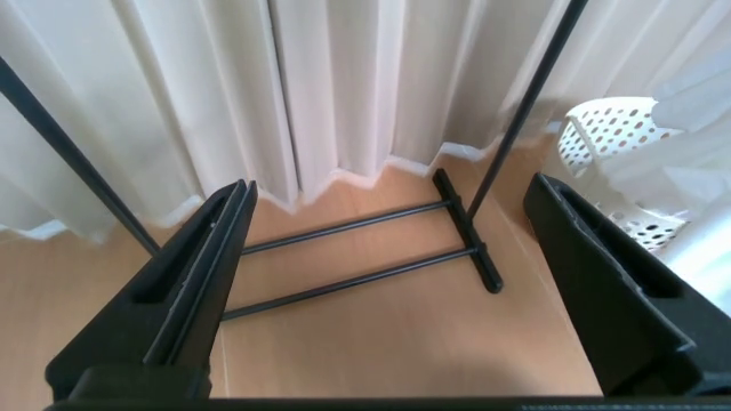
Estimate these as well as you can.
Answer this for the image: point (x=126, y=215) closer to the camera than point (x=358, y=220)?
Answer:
Yep
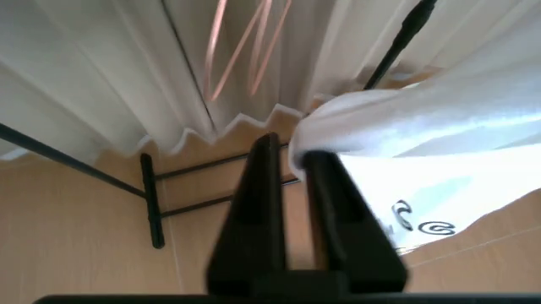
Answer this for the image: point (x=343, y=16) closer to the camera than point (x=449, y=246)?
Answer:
Yep
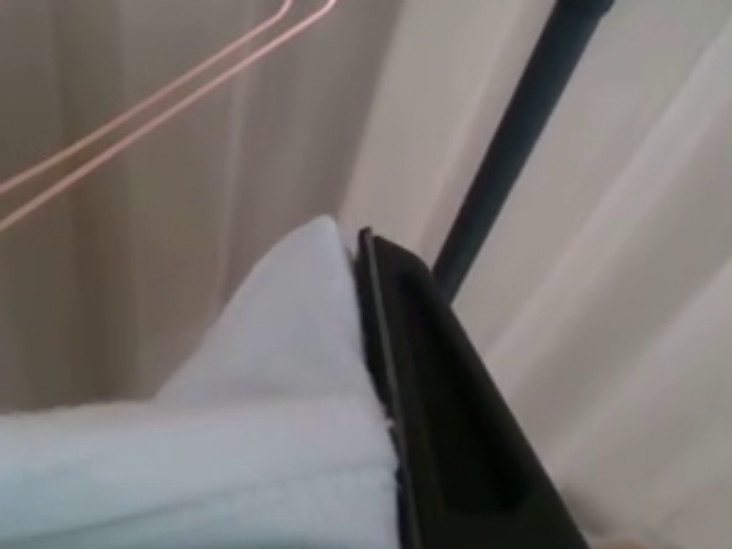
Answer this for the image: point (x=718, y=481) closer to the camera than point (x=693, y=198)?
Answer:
Nope
